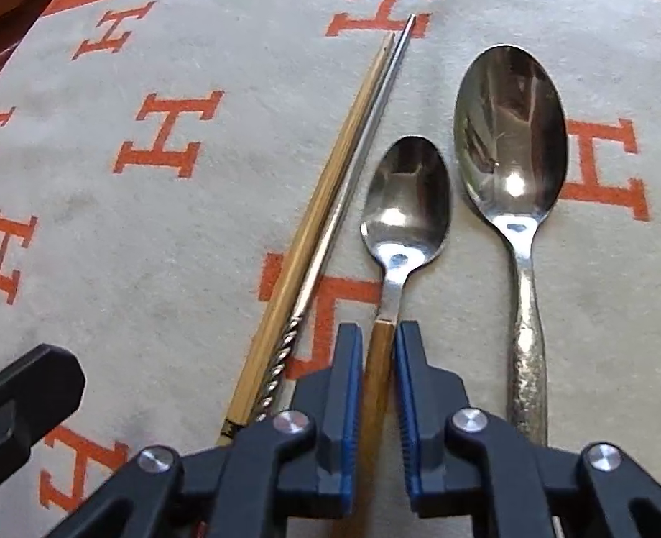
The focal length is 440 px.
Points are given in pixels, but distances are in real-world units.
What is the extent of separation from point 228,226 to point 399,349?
0.079 m

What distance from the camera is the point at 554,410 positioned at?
0.113 m

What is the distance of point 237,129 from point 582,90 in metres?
0.141

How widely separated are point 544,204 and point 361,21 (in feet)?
0.390

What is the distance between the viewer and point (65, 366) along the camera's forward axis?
87 mm

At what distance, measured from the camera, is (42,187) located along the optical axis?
0.187m

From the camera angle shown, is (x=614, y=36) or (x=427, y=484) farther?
(x=614, y=36)

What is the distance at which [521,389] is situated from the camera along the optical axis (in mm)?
115

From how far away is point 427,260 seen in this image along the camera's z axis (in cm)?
13.3

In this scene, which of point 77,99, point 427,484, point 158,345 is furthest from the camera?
point 77,99

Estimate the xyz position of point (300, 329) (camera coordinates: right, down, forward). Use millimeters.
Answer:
(-9, 19, 136)

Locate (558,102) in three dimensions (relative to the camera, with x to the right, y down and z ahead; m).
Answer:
(0.076, -0.055, 0.125)

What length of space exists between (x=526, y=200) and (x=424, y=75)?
68mm

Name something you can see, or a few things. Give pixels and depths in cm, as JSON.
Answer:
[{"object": "chopsticks", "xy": [332, 194], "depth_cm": 14.8}, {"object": "small spoon", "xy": [404, 201], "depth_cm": 13.8}, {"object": "blanket", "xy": [202, 230], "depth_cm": 15.6}, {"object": "large spoon", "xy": [511, 158], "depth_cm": 12.8}]

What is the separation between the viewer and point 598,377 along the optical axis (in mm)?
112

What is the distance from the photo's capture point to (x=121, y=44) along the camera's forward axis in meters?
0.213

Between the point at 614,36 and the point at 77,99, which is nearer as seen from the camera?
the point at 614,36

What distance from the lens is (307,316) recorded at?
0.451 feet
